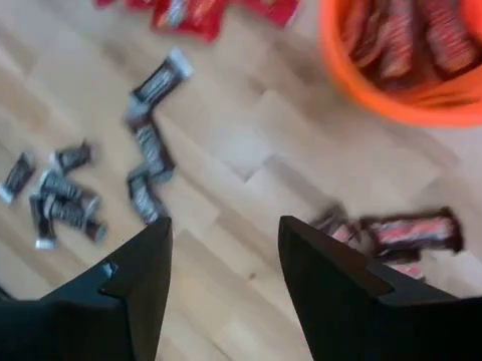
| the brown PayDay bar @ <8, 189> lateral offset from the fingertips (centimetres; count right as positive) | -27 |
| fingertips to the brown PayDay bar @ <8, 189> along approach axis (centimetres) | 30 |
| offset from gripper axis to the orange bucket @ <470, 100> (centimetres; use signs: + is right and down) | 17, -3 |
| forward distance from the jaw tips along the tool axis to the orange bucket (centimetres) | 12 |
